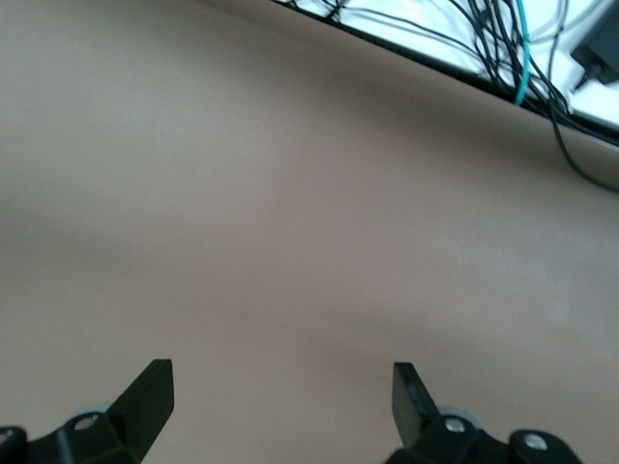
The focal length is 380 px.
Compute the depth of the spot at (350, 159) in camera coordinates. Answer in cm. No need to be exact.
=> Roughly 57 cm.
Which is at less depth: the spot at (361, 124) or the spot at (119, 428)?
=> The spot at (119, 428) is nearer the lens.
Estimate the true distance between the spot at (350, 159) and the spot at (90, 212). Answer in cm. No need to be exact.
=> Roughly 40 cm in a straight line.
What's the distance to the spot at (81, 216) from the camera position? Answer in cm. No need to be exact.
=> About 56 cm from the camera.
is the spot at (116, 67) further away than 20 cm from cam
Yes or no?
=> yes
What's the camera depth reading for the spot at (90, 212)? Answer in cm. No need to be exact.
=> Estimated at 56 cm.
Under 80 cm from the camera, the spot at (95, 312)? Yes or no?
=> yes
